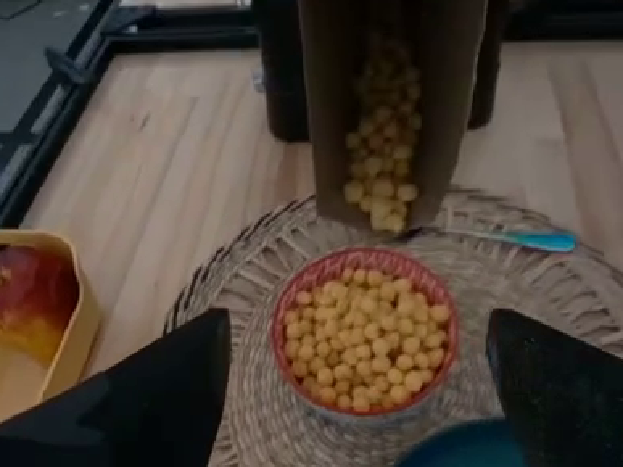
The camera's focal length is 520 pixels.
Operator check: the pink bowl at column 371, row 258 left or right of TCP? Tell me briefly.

The pink bowl at column 371, row 258? right.

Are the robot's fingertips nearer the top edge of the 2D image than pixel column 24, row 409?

Yes.

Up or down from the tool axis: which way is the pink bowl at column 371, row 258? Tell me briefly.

Move the gripper down.

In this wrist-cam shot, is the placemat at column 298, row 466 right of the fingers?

No.

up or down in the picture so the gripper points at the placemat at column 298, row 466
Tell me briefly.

Should be down.

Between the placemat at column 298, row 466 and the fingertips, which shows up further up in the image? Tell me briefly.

In the image, the fingertips appear further up.

